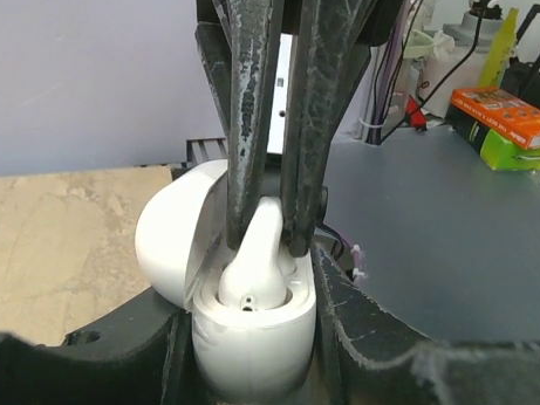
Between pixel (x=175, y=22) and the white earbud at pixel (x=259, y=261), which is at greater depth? pixel (x=175, y=22)
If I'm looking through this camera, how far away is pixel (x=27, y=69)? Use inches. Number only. 23.2
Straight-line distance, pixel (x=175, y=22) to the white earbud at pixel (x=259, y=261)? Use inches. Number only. 23.2
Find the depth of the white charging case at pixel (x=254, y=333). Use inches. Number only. 3.2
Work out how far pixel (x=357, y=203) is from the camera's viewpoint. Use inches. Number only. 24.4
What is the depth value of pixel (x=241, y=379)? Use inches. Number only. 3.3
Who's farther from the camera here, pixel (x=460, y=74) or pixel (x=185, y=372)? pixel (x=460, y=74)
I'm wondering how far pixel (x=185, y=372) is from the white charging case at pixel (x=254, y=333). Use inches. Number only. 0.5
